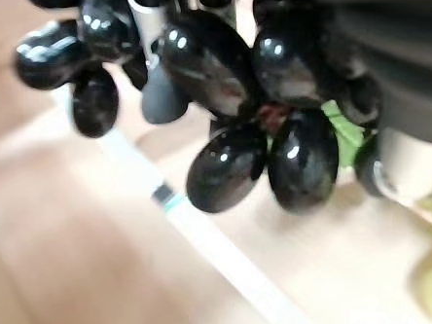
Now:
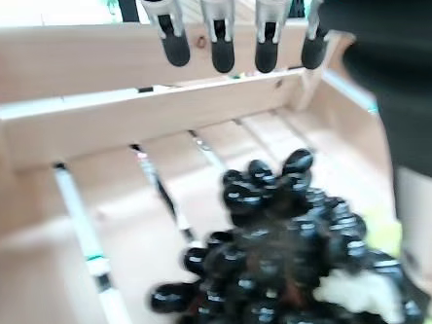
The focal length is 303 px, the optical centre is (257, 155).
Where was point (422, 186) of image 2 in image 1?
on the gripper
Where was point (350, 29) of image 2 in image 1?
on the gripper
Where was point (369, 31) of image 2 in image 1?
on the gripper
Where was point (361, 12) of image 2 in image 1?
on the gripper
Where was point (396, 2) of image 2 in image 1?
on the gripper
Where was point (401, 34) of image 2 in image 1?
on the gripper
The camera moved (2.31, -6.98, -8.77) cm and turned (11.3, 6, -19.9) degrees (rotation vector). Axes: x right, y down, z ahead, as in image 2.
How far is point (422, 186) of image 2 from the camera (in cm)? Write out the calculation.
In image 1: it moves with the camera, so can't triangulate
Depth ~ 7.7 cm
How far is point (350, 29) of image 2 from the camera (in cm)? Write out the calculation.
In image 1: it moves with the camera, so can't triangulate
Depth ~ 5.8 cm
